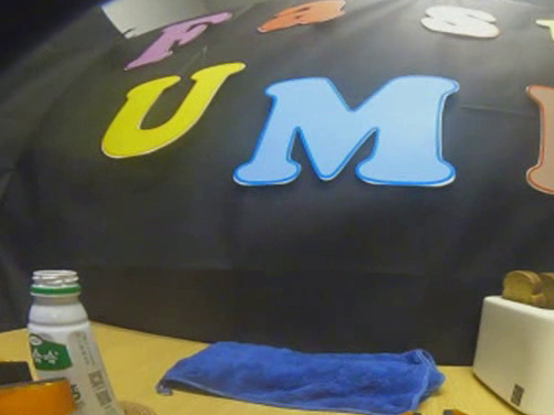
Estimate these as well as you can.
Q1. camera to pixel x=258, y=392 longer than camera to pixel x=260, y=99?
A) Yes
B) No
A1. B)

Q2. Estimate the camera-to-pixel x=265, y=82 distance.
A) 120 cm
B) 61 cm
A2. B)

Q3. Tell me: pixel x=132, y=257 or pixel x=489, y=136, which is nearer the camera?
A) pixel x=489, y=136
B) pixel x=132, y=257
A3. A)

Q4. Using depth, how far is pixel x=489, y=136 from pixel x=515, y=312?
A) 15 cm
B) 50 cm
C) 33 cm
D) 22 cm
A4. C)

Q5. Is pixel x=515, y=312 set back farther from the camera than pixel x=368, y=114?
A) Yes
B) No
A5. B)

